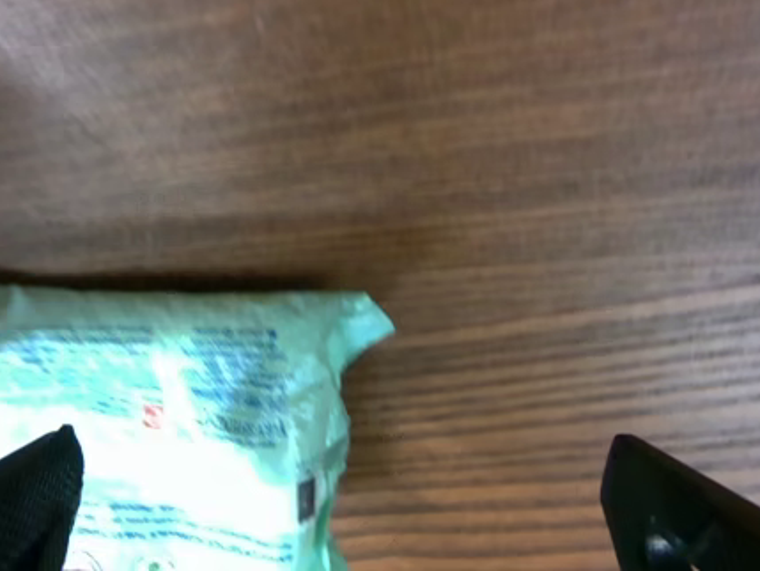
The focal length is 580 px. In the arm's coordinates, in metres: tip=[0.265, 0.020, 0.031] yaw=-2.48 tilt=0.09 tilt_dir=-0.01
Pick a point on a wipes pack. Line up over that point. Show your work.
Wipes pack: pixel (188, 378)
Spot straight below the gripper: (352, 357)
Offset right in the image ≈ -0.032 m
Offset up in the image ≈ 0.001 m
Image right, in the arm's axes = (cos(yaw), sin(yaw)) = (cos(-2.48), sin(-2.48)) = (-0.789, -0.614)
Image up, in the arm's axes = (-sin(yaw), cos(yaw)) = (0.614, -0.789)
Move = offset right * image right + offset up * image up = -0.032 * (-0.789, -0.614) + 0.001 * (0.614, -0.789) = (0.026, 0.019) m
New position = tip + move = (0.265, 0.020) + (0.026, 0.019) = (0.291, 0.039) m
Distance to move = sqrt(0.026^2 + 0.019^2) = 0.032 m
Lined up already (within 0.02 m)? 0.032 >= 0.02, so no
